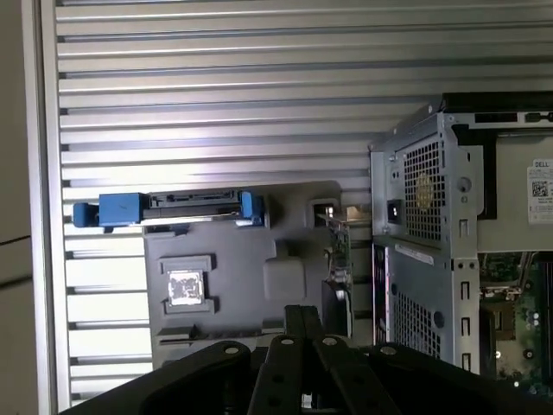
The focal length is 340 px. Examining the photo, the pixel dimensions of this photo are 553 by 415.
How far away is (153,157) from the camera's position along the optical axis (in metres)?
0.37

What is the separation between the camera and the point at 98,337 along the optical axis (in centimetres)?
37.4

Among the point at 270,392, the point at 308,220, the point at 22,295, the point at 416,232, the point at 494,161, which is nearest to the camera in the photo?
the point at 270,392

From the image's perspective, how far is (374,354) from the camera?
107mm

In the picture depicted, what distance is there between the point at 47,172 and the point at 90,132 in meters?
0.07

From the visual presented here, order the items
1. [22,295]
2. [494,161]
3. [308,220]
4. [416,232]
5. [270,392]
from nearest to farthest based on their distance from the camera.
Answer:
[270,392]
[494,161]
[416,232]
[308,220]
[22,295]

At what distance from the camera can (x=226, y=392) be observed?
0.10m

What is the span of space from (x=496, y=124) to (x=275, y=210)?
0.22 meters

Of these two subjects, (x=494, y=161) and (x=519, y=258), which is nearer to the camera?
(x=494, y=161)

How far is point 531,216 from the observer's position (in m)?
0.22

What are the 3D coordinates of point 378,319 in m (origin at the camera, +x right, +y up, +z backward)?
(0.104, -0.111, -0.349)

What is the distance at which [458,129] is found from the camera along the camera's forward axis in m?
0.21

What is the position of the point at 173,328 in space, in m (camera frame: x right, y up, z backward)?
(-0.112, -0.126, -0.366)

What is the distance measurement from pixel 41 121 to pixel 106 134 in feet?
0.25

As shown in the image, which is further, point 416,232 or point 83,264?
point 83,264

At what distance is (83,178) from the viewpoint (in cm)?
37.3

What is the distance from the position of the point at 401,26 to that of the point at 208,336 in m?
0.40

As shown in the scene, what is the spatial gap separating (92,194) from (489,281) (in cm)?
44.2

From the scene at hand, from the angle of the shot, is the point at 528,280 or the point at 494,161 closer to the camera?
the point at 494,161

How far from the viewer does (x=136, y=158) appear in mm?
373

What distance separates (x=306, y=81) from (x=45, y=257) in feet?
1.14

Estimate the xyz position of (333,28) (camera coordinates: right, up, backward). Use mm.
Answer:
(62, 200, -373)

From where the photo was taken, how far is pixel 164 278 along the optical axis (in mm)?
364
